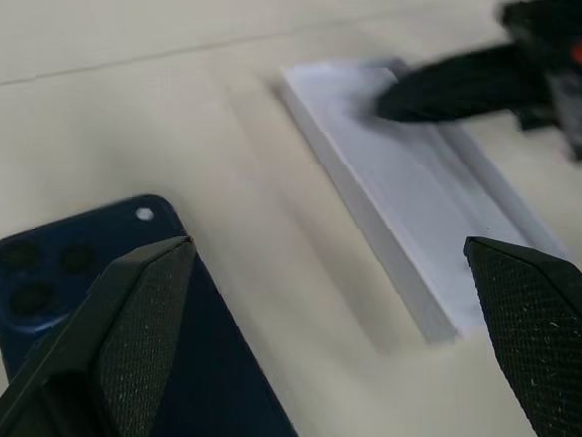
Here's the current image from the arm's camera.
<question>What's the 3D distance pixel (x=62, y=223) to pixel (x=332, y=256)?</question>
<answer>That's roughly 12.5 cm.</answer>
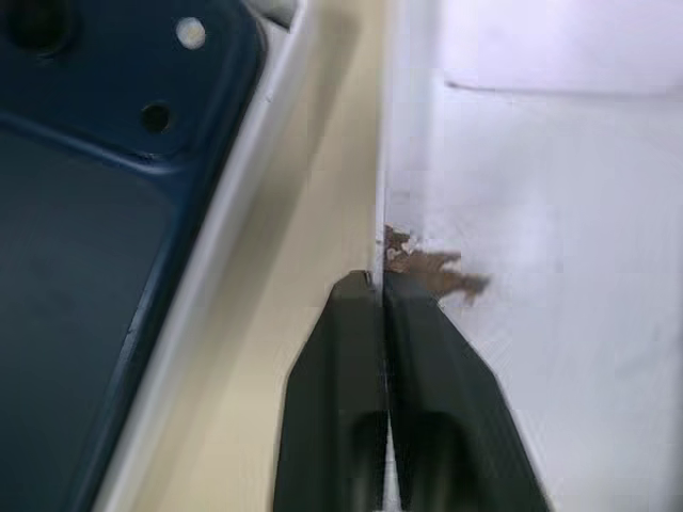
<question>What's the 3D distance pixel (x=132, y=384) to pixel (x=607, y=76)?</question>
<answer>That's roughly 15.4 cm.</answer>
